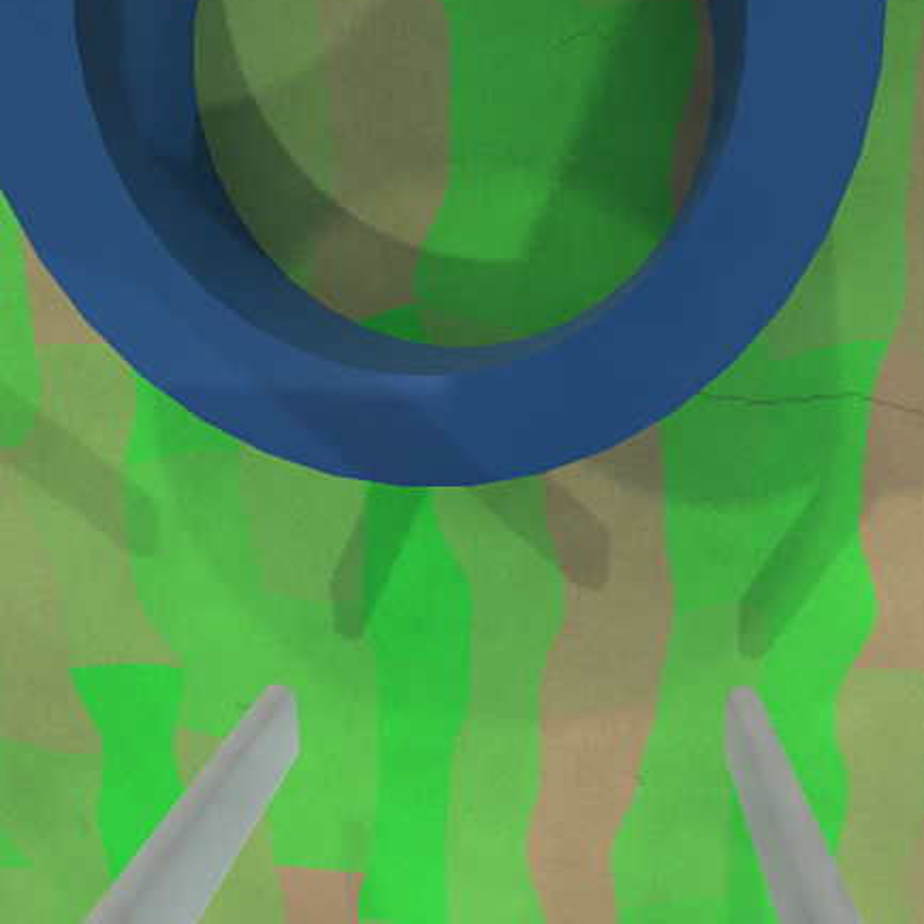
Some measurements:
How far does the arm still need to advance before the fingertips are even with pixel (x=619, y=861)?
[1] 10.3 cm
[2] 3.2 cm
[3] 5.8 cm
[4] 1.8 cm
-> 4
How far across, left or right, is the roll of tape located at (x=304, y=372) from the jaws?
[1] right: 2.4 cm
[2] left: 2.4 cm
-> 2
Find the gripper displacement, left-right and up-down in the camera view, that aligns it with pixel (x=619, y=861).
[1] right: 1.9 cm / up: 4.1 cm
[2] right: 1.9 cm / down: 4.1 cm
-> 2
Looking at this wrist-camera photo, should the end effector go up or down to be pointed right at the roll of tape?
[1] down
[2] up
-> 2
